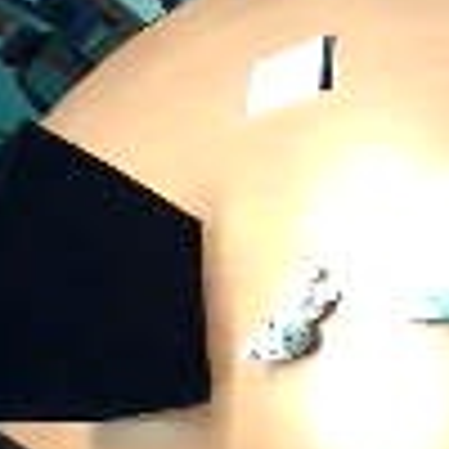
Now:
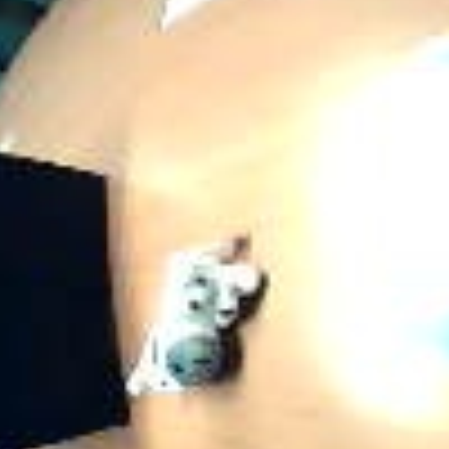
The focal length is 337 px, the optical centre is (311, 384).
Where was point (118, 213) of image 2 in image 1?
[211, 250]
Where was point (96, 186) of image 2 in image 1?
[194, 227]
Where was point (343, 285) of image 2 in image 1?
[387, 296]
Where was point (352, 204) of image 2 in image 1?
[391, 253]
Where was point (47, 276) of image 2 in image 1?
[165, 282]
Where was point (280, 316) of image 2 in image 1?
[347, 315]
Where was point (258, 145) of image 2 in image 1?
[331, 217]
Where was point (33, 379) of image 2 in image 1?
[155, 351]
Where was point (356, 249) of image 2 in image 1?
[394, 277]
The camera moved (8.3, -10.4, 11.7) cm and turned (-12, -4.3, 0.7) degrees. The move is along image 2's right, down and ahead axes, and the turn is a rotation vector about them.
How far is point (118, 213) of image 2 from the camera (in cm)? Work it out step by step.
Match in image 1: (211, 250)
Lens distortion: too large to triangulate
Estimated depth ~ 28.6 cm
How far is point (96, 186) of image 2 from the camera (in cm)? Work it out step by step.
Match in image 1: (194, 227)
Lens distortion: too large to triangulate
Estimated depth ~ 28.2 cm
